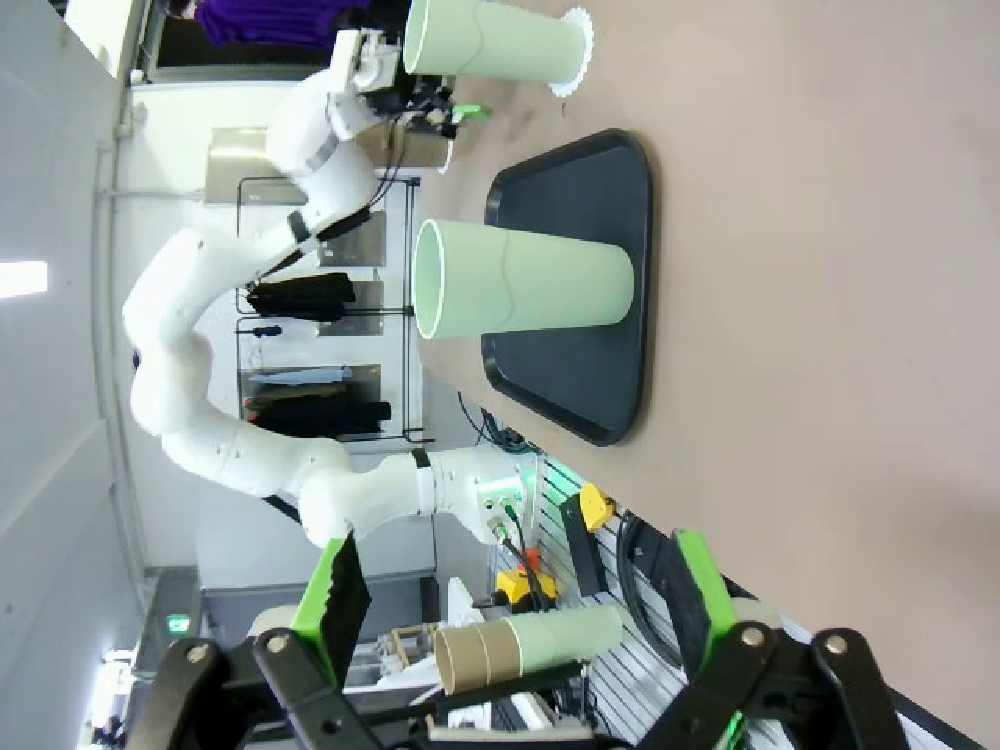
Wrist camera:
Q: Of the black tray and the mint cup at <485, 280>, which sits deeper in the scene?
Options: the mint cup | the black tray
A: the black tray
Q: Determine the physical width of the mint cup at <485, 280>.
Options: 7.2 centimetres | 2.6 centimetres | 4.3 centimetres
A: 7.2 centimetres
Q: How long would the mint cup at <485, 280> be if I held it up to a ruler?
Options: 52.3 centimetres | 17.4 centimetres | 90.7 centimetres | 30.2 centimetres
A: 17.4 centimetres
